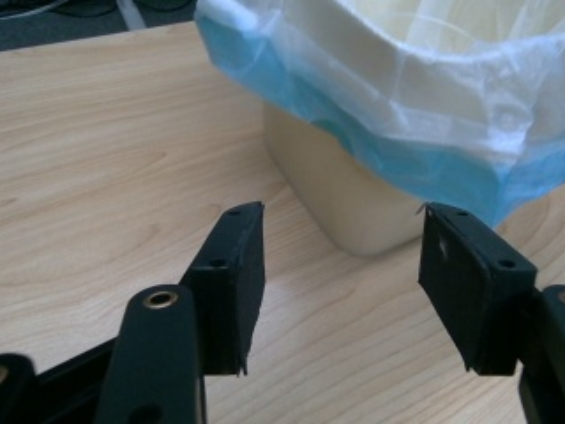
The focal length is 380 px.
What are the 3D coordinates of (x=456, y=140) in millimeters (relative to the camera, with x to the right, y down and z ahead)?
(62, -26, 133)

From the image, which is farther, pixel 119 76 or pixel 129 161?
pixel 119 76

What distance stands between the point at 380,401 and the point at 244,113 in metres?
0.235

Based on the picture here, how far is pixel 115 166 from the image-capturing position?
10.96 inches

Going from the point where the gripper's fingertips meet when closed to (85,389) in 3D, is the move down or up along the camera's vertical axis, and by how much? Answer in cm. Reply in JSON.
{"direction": "down", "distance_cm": 2.2}

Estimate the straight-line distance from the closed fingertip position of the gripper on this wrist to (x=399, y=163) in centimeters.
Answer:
5.5

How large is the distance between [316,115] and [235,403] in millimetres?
146

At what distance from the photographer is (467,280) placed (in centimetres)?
7.7

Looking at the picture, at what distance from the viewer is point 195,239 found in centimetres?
24.7

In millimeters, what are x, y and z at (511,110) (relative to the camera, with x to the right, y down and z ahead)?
(81, -36, 130)

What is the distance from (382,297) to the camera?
0.230 metres

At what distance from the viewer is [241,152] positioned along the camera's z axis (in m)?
0.295

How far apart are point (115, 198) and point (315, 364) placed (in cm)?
16.8

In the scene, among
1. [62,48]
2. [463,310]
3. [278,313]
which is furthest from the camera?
[62,48]

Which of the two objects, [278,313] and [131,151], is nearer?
[278,313]

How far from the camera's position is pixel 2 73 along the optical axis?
33.2cm

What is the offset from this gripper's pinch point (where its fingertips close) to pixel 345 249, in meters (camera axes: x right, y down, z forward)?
(0.024, 0.017, 0.132)

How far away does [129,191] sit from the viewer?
266 mm

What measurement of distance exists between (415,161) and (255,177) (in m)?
0.153

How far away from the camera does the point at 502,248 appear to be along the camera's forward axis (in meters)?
0.076

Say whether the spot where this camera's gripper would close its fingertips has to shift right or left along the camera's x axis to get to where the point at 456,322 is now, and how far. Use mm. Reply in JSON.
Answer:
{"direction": "right", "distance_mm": 22}

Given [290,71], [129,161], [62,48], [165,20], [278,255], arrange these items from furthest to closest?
[165,20], [62,48], [129,161], [278,255], [290,71]

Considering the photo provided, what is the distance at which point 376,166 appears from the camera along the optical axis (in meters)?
0.161

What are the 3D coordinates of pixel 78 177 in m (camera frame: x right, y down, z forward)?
(-0.140, -0.024, 0.271)

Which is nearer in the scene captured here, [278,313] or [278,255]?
[278,313]

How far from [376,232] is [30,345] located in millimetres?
195

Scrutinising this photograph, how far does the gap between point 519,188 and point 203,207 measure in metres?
0.186
